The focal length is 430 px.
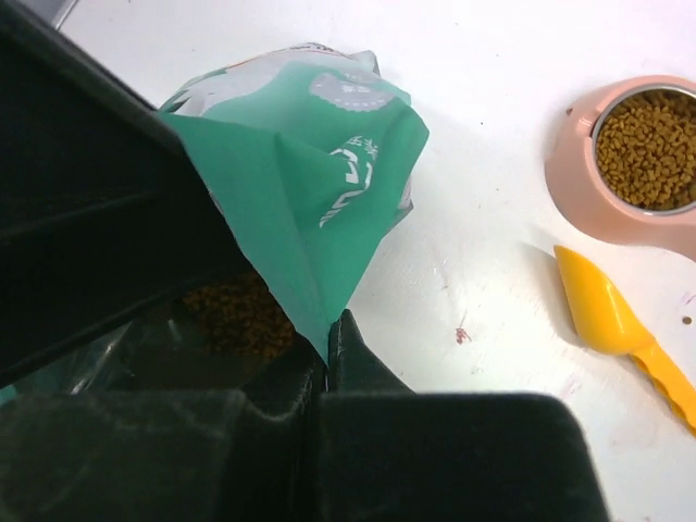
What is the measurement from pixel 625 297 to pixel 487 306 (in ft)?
0.45

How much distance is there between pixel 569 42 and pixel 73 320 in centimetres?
51.6

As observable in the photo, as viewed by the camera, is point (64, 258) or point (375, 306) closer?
point (64, 258)

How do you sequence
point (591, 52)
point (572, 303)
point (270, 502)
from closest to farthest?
point (270, 502) < point (572, 303) < point (591, 52)

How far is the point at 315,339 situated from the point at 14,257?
0.07 m

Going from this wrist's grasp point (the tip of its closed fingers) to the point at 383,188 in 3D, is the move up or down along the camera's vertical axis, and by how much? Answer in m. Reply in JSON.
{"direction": "up", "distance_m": 0.045}

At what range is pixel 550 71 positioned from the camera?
0.44 metres

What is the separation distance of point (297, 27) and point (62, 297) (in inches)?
17.94

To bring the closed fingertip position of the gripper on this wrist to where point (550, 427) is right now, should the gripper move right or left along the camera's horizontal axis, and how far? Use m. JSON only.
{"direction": "right", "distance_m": 0.021}

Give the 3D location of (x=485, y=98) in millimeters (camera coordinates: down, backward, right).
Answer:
(-171, -440, 140)

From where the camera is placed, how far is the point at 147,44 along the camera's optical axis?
0.46m

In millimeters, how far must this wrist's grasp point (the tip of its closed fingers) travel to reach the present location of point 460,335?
305

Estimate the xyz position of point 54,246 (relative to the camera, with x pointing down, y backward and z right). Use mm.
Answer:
(-3, -71, -50)

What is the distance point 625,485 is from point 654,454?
0.136ft

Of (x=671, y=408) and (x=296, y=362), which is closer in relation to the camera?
(x=296, y=362)

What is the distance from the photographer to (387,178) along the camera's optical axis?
148 millimetres

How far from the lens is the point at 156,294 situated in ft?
0.29

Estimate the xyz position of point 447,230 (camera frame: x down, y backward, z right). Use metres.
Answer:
(-0.034, -0.433, 0.098)

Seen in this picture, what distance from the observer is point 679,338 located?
0.42m

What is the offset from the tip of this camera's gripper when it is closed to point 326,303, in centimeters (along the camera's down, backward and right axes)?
(-0.8, 2.7, -0.1)

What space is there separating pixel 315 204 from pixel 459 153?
35.7 centimetres

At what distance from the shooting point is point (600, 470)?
0.41 m

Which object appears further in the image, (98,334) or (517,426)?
(98,334)

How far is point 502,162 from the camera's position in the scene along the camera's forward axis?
43.5cm

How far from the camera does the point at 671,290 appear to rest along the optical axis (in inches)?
16.57

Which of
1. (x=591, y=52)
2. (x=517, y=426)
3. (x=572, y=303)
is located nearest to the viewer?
(x=517, y=426)

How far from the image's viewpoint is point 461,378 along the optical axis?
0.42 meters
